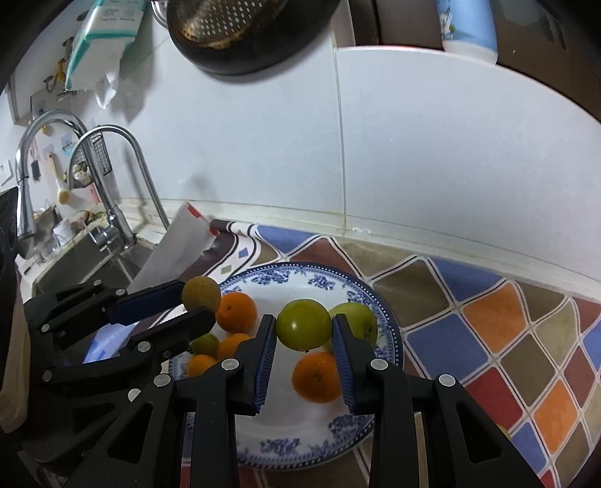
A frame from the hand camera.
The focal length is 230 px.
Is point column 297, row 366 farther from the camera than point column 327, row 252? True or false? false
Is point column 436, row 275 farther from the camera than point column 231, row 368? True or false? true
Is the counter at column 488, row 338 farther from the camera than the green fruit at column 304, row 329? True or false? true
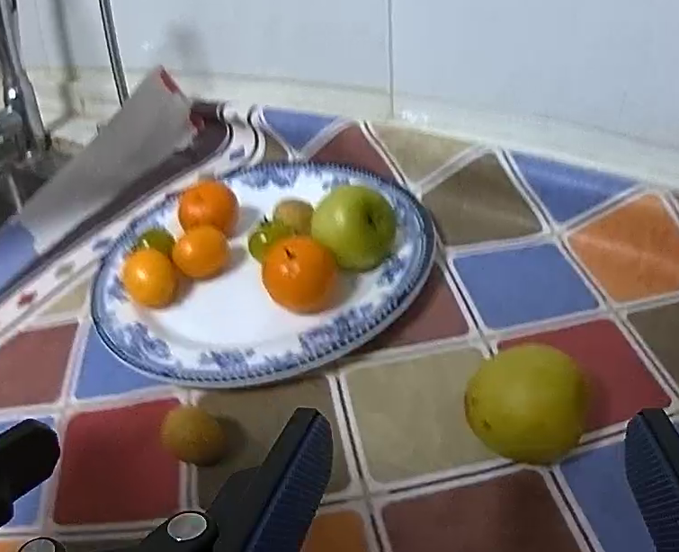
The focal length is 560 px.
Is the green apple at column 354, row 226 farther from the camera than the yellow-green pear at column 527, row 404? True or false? true
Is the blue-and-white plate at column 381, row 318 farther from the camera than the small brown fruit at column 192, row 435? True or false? true
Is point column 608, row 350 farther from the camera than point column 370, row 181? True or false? false
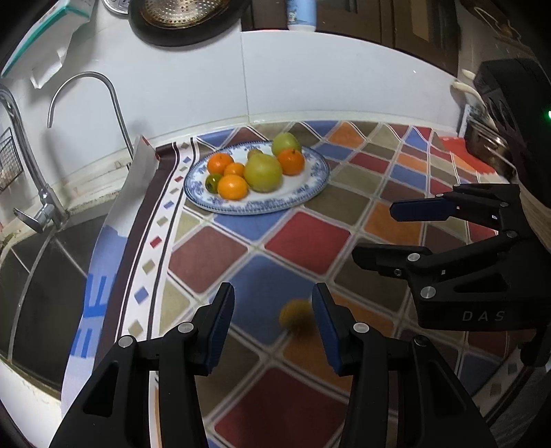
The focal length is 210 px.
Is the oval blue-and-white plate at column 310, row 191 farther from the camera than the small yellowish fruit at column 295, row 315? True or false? true
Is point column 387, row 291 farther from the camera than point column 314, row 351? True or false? true
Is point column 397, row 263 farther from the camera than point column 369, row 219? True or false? false
